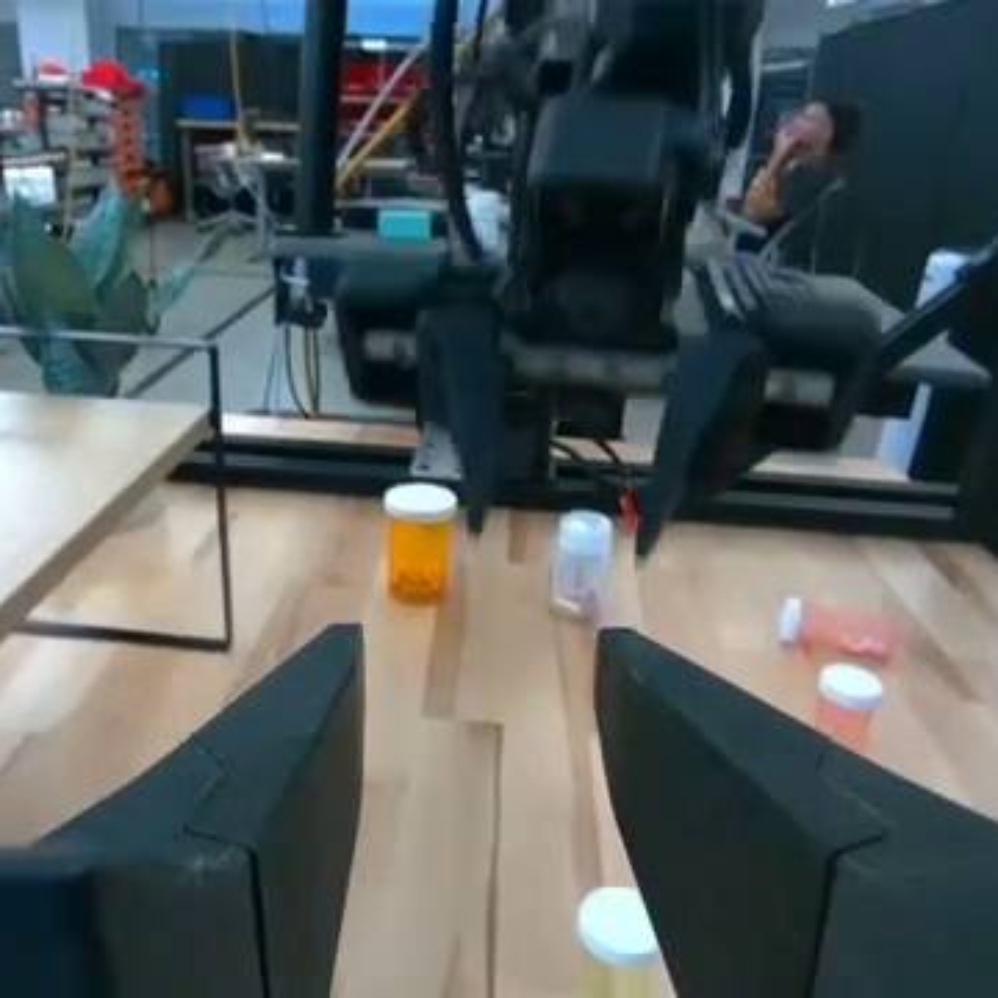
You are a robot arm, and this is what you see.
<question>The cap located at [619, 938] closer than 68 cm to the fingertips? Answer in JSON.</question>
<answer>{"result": true}</answer>
